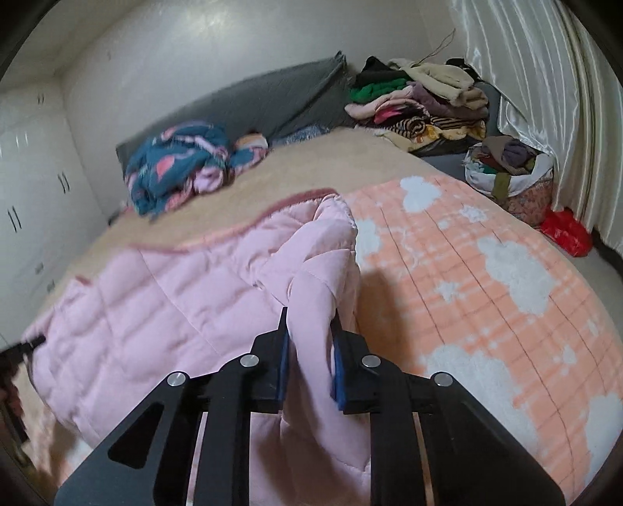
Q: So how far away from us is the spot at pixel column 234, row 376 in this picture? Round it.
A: Around 3 in.
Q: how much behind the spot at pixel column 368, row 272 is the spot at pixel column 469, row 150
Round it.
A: Around 31 in.
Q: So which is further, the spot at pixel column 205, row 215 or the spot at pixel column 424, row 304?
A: The spot at pixel column 205, row 215.
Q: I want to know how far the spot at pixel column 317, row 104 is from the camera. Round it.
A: Around 61 in.
